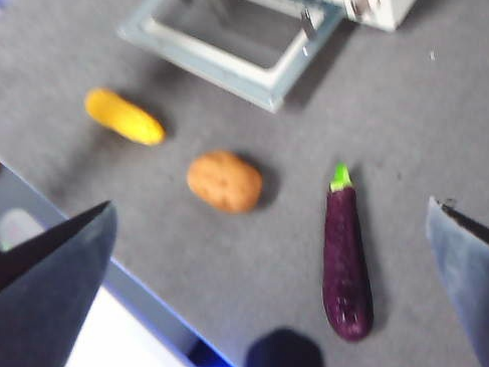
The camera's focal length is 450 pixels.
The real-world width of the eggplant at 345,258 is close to 4 cm.
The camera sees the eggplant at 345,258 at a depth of 44 cm.
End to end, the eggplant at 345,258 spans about 15 cm.
